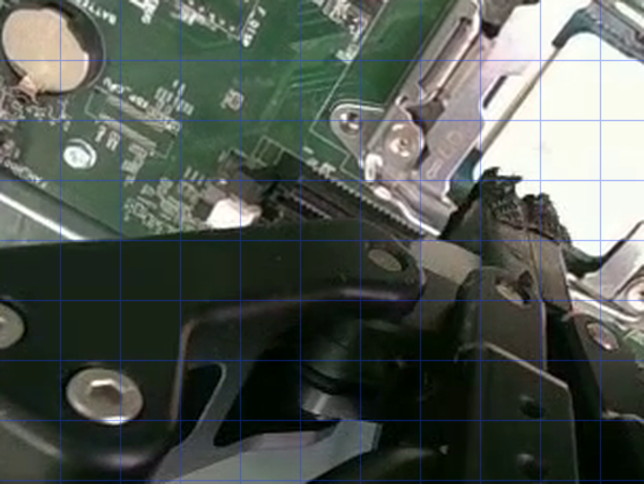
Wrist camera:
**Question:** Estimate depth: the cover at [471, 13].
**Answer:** 172 mm.

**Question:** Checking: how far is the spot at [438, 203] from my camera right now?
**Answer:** 198 mm.

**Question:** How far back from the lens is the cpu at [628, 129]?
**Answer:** 174 mm.

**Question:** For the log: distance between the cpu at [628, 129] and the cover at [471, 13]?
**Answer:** 41 mm.

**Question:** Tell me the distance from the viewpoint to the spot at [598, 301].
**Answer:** 200 mm.

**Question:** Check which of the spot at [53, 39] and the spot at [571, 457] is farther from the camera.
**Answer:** The spot at [53, 39].

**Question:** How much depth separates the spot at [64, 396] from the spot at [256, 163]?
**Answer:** 136 mm.

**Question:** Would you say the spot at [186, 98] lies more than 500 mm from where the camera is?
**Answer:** No.

